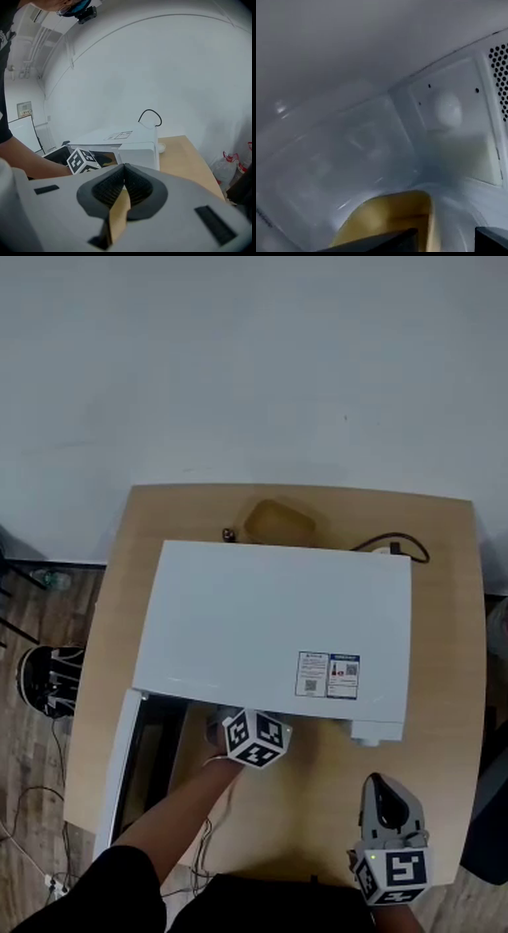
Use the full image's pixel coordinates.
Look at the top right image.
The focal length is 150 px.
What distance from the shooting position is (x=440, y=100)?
0.491 feet

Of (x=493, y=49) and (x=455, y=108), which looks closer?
(x=493, y=49)

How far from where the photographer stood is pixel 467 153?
13.9 cm

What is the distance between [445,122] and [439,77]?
50mm

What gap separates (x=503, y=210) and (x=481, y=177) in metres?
0.05

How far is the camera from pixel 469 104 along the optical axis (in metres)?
0.11

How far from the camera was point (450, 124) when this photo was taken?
5.87 inches

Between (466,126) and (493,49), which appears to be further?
(466,126)

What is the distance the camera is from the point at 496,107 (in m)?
0.09

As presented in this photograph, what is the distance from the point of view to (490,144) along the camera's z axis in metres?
0.11

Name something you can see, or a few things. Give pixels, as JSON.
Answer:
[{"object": "tan container", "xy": [385, 218]}]

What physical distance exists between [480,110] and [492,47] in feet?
0.17

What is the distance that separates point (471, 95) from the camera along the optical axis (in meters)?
0.11

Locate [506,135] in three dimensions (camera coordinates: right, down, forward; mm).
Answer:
(94, 4, 86)

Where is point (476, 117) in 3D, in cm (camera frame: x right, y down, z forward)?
(8.0, -1.1, 11.1)

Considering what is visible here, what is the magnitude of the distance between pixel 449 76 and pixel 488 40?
5.0 cm

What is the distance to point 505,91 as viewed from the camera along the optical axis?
3.03 inches
